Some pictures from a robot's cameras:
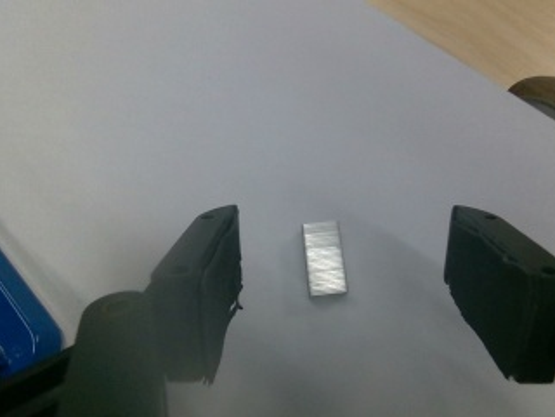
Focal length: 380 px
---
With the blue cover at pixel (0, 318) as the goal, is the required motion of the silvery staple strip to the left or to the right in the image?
left
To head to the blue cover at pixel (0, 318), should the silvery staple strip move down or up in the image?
down
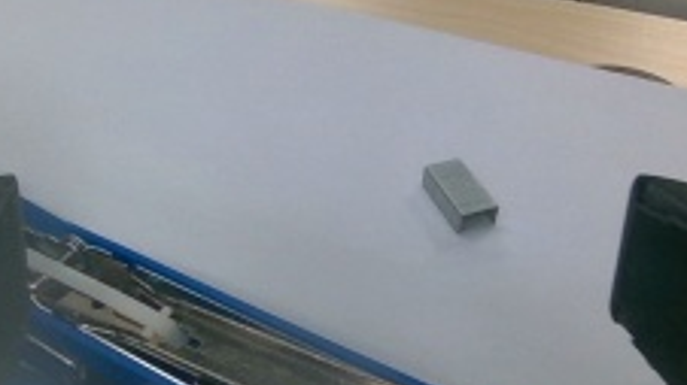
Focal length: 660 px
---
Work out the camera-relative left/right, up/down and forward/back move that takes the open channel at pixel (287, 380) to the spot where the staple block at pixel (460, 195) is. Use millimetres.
55 millimetres right, 30 millimetres up, 77 millimetres forward
